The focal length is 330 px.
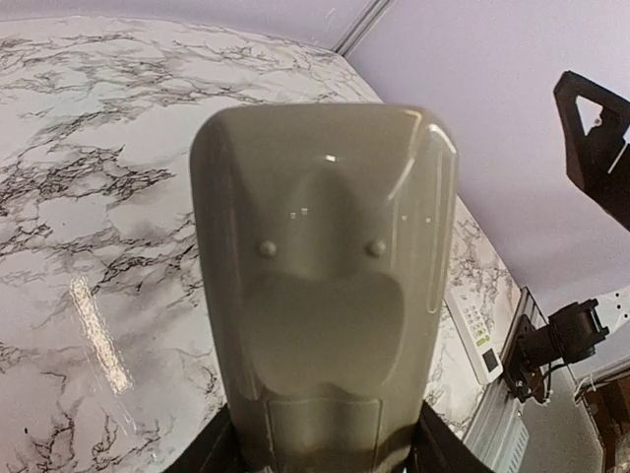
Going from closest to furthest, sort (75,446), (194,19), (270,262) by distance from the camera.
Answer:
(270,262), (75,446), (194,19)

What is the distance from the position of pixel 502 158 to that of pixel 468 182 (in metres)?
0.095

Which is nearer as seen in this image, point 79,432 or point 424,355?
point 424,355

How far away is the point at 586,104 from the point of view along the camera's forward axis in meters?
0.462

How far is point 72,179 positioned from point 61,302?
0.341ft

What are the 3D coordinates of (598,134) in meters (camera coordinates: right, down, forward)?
(0.166, -0.065, 0.144)

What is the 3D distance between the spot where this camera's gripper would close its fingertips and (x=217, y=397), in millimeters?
140

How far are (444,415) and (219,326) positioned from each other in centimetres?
33.7

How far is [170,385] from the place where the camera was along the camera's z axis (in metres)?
0.189

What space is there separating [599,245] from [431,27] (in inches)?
23.29

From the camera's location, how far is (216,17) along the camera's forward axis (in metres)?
0.485

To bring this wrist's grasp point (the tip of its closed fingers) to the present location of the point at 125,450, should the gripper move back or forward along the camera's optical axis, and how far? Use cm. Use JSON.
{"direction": "forward", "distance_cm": 5.6}

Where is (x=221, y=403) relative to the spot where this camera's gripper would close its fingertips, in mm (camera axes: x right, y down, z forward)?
(-68, 55, 109)

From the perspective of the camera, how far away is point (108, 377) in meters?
0.167

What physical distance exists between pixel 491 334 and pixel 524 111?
442mm

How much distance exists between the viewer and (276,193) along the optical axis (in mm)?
51

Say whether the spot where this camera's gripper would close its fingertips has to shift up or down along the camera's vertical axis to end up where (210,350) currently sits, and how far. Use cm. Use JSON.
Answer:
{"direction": "down", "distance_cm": 2.2}

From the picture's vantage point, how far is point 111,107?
271 millimetres

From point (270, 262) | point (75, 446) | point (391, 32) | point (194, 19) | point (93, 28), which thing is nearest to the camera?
point (270, 262)

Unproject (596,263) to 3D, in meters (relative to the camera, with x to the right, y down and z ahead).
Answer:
(0.564, 0.041, 0.523)

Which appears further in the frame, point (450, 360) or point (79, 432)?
point (450, 360)

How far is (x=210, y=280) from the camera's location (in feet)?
0.197

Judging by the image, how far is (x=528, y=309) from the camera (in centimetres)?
58.3

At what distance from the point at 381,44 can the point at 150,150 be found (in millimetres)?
658

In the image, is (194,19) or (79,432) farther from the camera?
(194,19)

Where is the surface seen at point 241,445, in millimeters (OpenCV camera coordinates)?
(-21, 53, 75)

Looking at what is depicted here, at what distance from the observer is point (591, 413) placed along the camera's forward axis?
0.556 m
